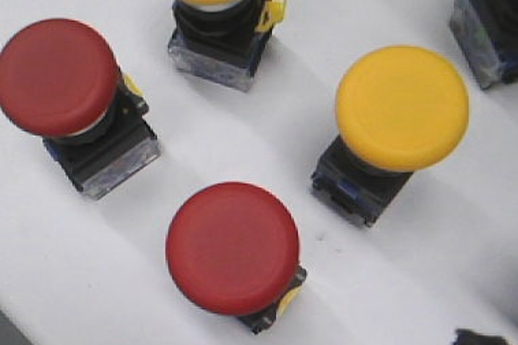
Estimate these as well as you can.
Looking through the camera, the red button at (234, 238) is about 18.8 centimeters away.
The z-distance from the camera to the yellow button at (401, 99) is 19.3 centimeters.
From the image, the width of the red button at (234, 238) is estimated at 3.7 centimeters.
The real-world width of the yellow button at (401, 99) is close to 3.7 centimeters.
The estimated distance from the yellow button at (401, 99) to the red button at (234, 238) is 6.3 centimeters.
